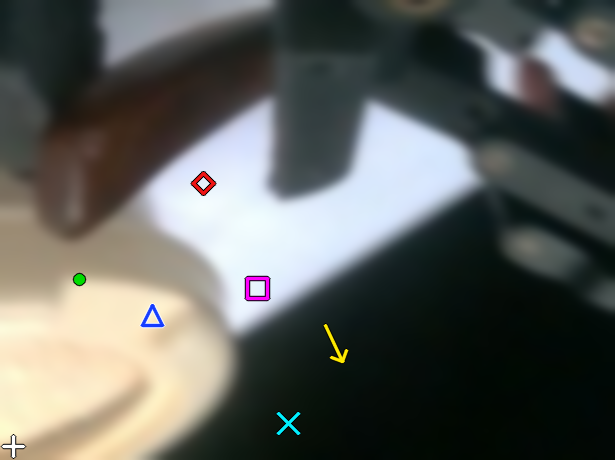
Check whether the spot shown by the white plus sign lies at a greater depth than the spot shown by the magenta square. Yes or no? No
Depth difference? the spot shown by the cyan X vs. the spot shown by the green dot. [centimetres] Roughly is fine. Roughly 125 centimeters.
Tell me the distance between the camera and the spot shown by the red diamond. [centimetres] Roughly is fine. Looks like 46 centimeters.
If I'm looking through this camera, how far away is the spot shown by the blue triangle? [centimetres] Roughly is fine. The camera is 21 centimeters from the spot shown by the blue triangle.
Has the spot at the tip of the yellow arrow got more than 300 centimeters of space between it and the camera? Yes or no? No
